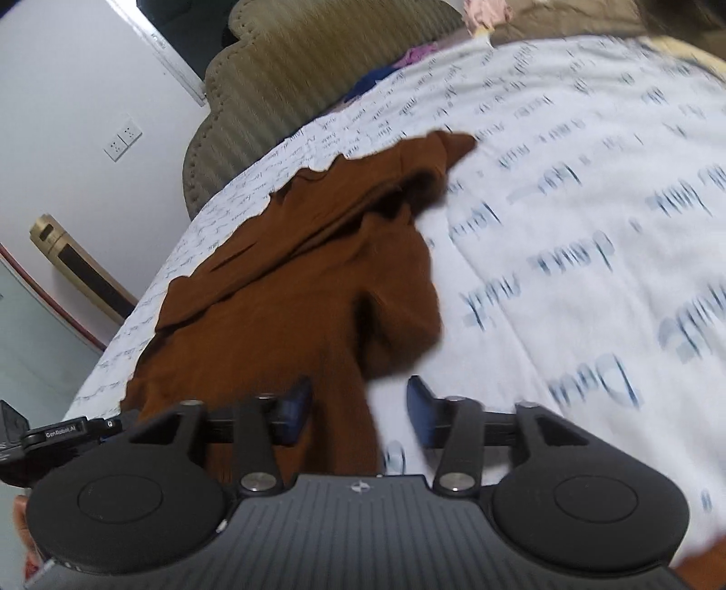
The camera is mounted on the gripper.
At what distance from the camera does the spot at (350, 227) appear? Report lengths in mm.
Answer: 303 millimetres
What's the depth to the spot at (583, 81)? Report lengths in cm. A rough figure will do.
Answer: 23 centimetres
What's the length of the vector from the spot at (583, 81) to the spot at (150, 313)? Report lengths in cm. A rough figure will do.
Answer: 75 centimetres
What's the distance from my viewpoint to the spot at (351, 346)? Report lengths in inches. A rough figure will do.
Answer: 7 inches
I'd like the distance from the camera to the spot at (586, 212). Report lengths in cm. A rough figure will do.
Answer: 16 centimetres
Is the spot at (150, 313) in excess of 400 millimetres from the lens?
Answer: yep
